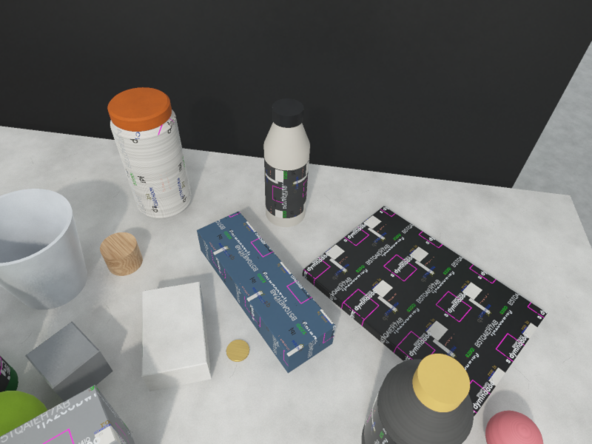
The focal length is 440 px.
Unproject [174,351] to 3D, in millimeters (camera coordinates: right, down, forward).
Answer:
(-101, 107, 359)

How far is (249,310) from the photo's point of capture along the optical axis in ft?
1.33

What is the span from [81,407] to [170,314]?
0.12m

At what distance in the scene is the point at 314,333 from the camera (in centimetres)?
37.2

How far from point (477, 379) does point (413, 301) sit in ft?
0.29

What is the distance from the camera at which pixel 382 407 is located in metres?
0.28

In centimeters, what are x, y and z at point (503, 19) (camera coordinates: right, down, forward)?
(27.1, -26.4, 56.8)

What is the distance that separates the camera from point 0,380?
34.4cm

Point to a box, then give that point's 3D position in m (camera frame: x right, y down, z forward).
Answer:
(266, 291), at (-0.027, 0.063, 0.399)

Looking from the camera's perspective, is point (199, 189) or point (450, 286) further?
point (199, 189)

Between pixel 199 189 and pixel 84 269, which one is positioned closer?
pixel 84 269

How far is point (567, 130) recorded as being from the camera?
2202mm

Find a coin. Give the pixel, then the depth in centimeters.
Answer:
(237, 350), 39.4 centimeters

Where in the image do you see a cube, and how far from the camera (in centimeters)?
(69, 362), 34.1 centimeters

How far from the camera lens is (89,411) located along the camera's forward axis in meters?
0.27

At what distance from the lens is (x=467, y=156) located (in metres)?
0.73

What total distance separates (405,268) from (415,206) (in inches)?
4.26

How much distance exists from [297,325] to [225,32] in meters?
0.46

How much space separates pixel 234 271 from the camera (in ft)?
1.35

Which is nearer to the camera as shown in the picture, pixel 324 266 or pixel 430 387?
pixel 430 387

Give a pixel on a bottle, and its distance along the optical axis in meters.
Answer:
[422,404], 0.258 meters
